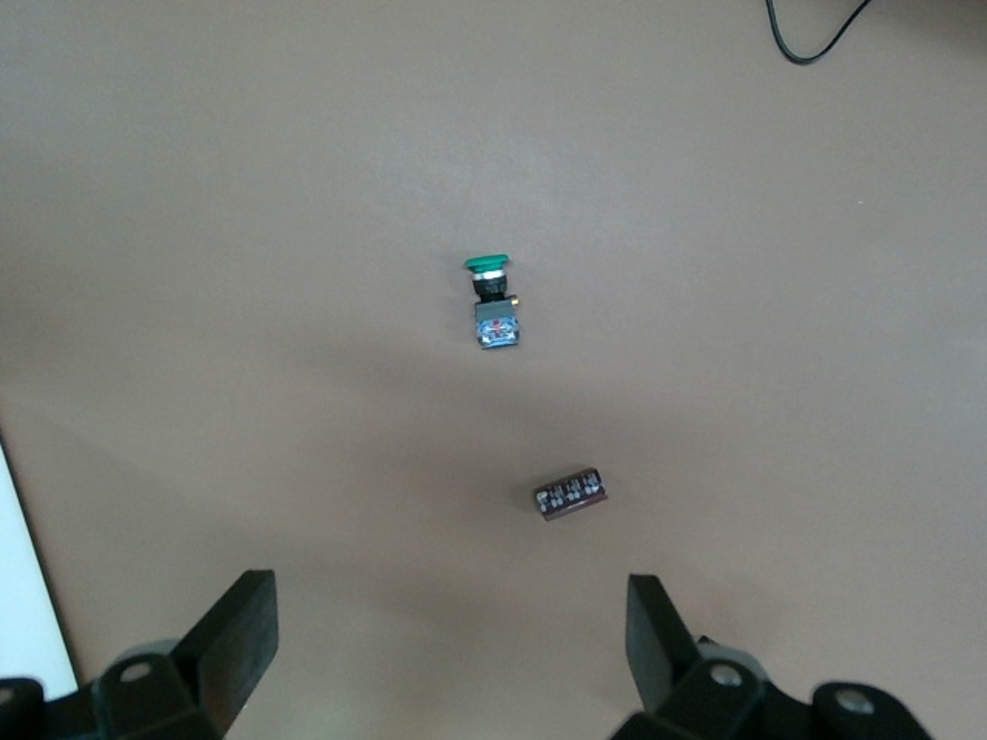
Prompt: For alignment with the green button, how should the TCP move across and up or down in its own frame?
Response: right: 12 mm and up: 83 mm

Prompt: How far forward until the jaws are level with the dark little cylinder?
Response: about 369 mm

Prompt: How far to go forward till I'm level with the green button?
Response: about 370 mm

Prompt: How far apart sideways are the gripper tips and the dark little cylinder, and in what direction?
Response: right: 82 mm

